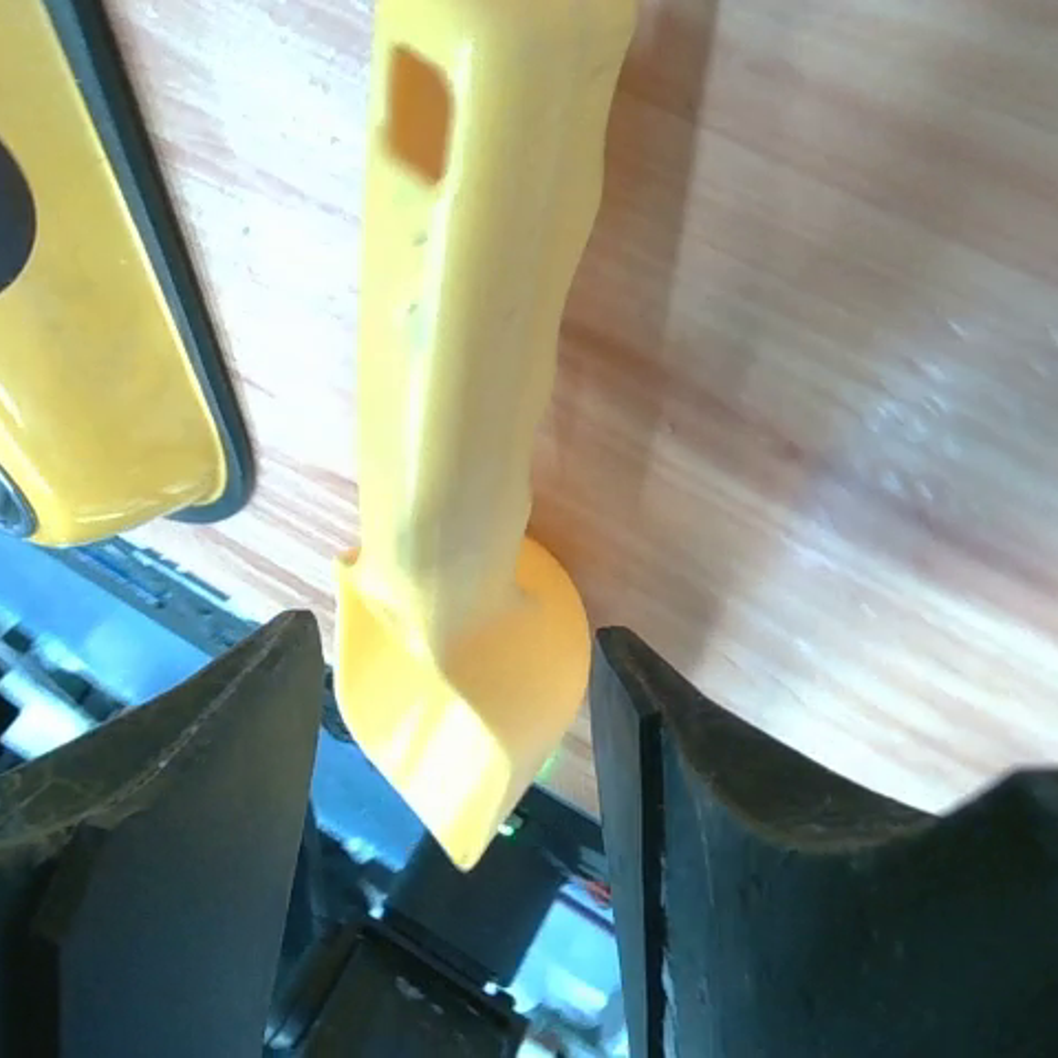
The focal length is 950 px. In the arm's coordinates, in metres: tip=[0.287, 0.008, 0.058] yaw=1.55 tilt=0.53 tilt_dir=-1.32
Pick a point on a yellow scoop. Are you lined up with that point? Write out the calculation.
Yellow scoop: at (461, 627)
Where the gripper would land: (478, 595)
Offset right in the image ≈ -0.003 m
Offset up in the image ≈ -0.010 m
Image right, in the arm's axes = (cos(yaw), sin(yaw)) = (cos(1.55), sin(1.55)) = (0.021, 1.000)
Image up, in the arm's axes = (-sin(yaw), cos(yaw)) = (-1.000, 0.021)
Move = offset right × image right + offset up × image up = -0.003 × (0.021, 1.000) + (-0.010) × (-1.000, 0.021) = (0.010, -0.003) m
New position = tip + move = (0.287, 0.008) + (0.010, -0.003) = (0.297, 0.005) m
Length of the move = √(0.010² + (-0.003)²) = 0.010 m
Lined up (within 0.02 m)? 0.010 < 0.02, so yes
